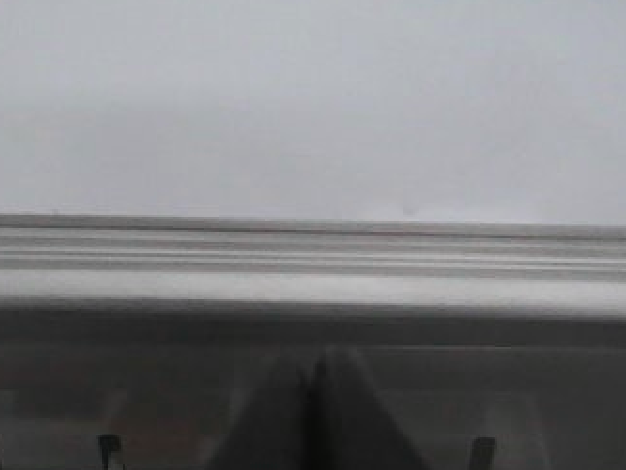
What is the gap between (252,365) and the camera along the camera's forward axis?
303 millimetres

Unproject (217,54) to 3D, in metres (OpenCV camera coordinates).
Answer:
(-0.020, -0.039, 0.200)

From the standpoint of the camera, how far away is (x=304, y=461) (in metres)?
0.092

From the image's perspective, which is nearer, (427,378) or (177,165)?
(177,165)

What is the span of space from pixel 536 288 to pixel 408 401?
0.055 metres

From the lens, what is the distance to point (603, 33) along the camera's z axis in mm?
200

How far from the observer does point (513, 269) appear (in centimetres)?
19.6

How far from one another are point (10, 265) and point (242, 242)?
1.94 inches

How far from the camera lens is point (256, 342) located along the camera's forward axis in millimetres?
218

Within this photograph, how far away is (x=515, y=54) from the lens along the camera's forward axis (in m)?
0.200

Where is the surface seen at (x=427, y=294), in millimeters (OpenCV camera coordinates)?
(24, 12, 195)

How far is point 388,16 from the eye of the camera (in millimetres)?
200

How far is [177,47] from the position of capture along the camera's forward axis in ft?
0.655

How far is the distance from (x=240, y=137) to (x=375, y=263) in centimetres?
3.9

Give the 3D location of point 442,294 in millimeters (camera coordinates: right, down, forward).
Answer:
(27, 12, 195)

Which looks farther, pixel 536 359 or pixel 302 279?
pixel 536 359

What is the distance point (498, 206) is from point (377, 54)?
41 mm

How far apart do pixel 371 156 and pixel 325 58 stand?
0.92 inches

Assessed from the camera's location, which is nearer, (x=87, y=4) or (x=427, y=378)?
(x=87, y=4)

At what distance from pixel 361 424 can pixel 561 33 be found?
0.132 meters

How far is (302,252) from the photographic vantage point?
198mm
